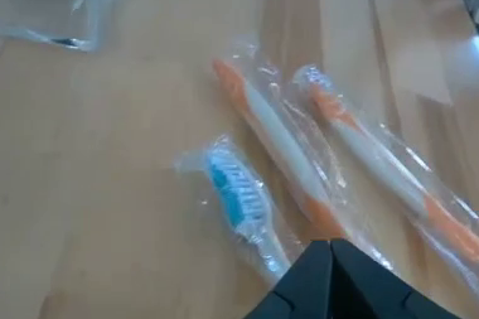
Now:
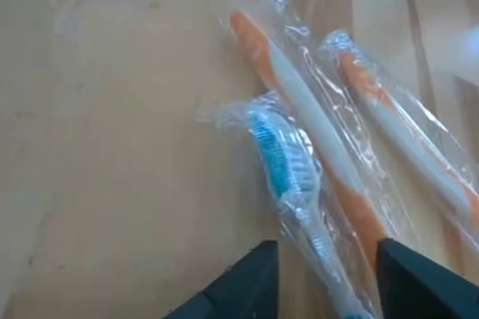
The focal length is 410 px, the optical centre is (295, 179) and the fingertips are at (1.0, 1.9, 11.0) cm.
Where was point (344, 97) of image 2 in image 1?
[311, 124]
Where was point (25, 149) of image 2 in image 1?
[50, 184]
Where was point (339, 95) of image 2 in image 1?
[306, 122]
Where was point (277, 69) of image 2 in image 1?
[252, 104]
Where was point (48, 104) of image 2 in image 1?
[66, 147]
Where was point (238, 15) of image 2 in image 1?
[219, 63]
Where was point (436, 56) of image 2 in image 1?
[400, 78]
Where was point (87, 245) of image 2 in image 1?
[102, 256]
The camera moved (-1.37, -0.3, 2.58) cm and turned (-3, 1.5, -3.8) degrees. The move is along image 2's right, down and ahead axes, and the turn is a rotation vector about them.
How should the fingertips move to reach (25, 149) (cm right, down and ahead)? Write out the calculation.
In image 1: (50, 184)
Lens distortion: small
Without the rotation = (50, 184) rotated by (3, -1.5, 3.8) degrees = (36, 146)
Disparity in x = 36 - 25 = 11 px
Pixels from centre = 36 - 295 = -259 px
Depth = (focal length × move right - pixels from centre × move ahead) / disparity = (410 × (-1.37) - (-259) × 2.58) / 11 = (-561.7 - (-668.22)) / 11 = 106.52 / 11 = 9.7 cm
Right of the camera = (x - centre x) × depth / focal length = (25 - 295) × 9.7 / 410 = -6.4 cm
Down from the camera = (y - centre y) × depth / focal length = (149 - 179) × 9.7 / 410 = -0.7 cm
From the fingertips = (right, down, depth) - fingertips = (-6.4, -0.7, 9.7) - (1.0, 1.9, 11.0) = (-7.4, -2.6, -1.3) cm
Is that point where the fingertips would close? no
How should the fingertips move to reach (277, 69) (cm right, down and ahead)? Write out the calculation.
In image 1: (252, 104)
Lens distortion: small
Without the rotation = (252, 104) rotated by (3, -1.5, 3.8) degrees = (246, 78)
Disparity in x = 246 - 277 = -31 px
Pixels from centre = 246 - 295 = -49 px
Depth = (focal length × move right - pixels from centre × move ahead) / disparity = (410 × (-1.37) - (-49) × 2.58) / (-31) = (-561.7 - (-126.42)) / (-31) = -435.28 / (-31) = 14.0 cm
Right of the camera = (x - centre x) × depth / focal length = (277 - 295) × 14.0 / 410 = -0.6 cm
Down from the camera = (y - centre y) × depth / focal length = (69 - 179) × 14.0 / 410 = -3.8 cm
From the fingertips = (right, down, depth) - fingertips = (-0.6, -3.8, 14.0) - (1.0, 1.9, 11.0) = (-1.6, -5.7, 3.0) cm
Is that point where the fingertips would close? no
